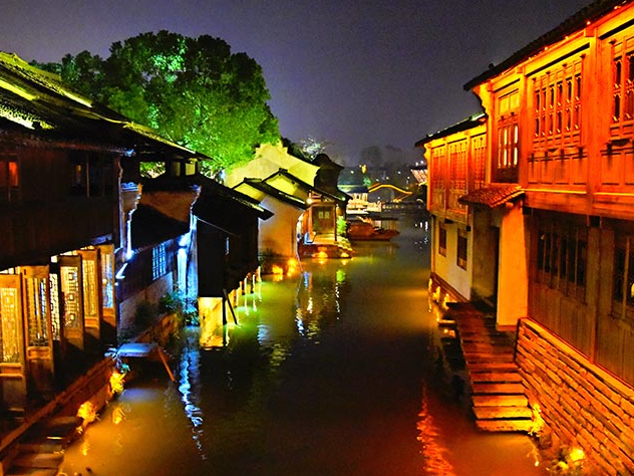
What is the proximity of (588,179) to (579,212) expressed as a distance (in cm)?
88

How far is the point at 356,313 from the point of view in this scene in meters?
33.1

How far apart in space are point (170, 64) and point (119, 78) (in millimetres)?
3838

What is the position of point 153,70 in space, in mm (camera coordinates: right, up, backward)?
(-12257, 12556, -46332)

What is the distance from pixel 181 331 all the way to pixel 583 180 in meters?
19.5

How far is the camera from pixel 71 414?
1677 centimetres

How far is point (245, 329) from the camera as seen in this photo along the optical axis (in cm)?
2983

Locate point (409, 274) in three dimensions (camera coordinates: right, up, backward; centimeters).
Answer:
(674, -266, -4572)

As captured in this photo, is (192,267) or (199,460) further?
(192,267)

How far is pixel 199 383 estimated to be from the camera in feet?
71.6

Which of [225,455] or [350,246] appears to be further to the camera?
[350,246]

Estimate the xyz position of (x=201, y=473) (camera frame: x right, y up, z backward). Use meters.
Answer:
(-2.81, -5.70, -15.11)

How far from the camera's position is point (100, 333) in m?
18.9

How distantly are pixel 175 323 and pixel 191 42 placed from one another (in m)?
26.6

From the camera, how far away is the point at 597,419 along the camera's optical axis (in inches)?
545

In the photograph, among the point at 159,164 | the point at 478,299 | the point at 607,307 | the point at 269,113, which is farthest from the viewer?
the point at 269,113

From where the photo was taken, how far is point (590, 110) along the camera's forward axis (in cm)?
1378

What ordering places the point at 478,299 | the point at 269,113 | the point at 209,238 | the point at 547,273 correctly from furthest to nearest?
1. the point at 269,113
2. the point at 209,238
3. the point at 478,299
4. the point at 547,273

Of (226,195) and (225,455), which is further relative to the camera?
(226,195)

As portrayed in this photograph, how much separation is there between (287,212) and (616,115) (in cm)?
3600

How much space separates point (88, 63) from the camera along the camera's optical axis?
1808 inches

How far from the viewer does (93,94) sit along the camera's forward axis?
1800 inches

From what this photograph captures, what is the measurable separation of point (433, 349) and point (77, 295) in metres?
14.7
